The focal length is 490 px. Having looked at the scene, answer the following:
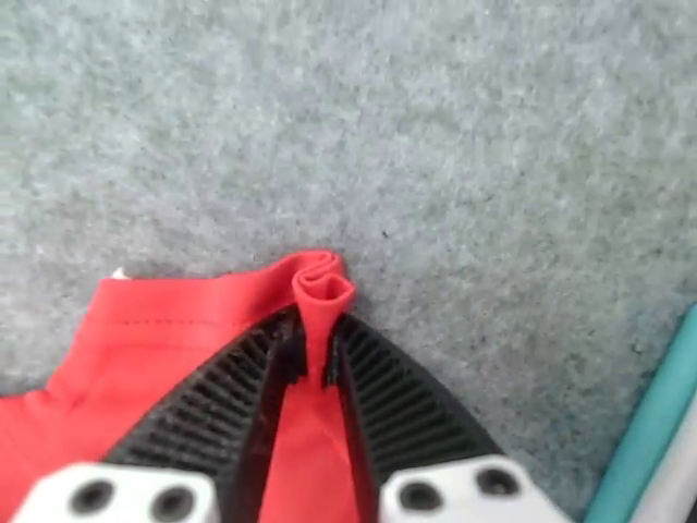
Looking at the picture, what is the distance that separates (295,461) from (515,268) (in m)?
0.073

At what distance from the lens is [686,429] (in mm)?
108

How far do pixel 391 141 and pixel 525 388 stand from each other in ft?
0.231

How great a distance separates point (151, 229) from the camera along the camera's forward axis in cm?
11.9

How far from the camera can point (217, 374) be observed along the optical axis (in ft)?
0.327

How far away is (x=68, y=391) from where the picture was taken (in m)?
0.122

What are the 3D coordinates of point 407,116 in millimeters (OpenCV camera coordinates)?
(15, -32, 113)

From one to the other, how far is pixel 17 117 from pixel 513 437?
14.3 centimetres

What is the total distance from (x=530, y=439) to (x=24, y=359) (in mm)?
131

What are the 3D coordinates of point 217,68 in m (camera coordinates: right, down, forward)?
(-0.028, -0.042, 0.111)

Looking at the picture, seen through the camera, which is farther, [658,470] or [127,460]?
[658,470]

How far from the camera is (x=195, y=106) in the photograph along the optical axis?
11.3 centimetres

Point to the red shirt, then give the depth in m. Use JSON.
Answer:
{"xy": [321, 286], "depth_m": 0.114}

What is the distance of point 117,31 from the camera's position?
110 millimetres

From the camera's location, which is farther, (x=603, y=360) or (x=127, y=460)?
(x=603, y=360)

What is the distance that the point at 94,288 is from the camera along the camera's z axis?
0.122 m

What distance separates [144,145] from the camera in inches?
4.51

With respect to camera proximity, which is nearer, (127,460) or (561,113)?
(127,460)
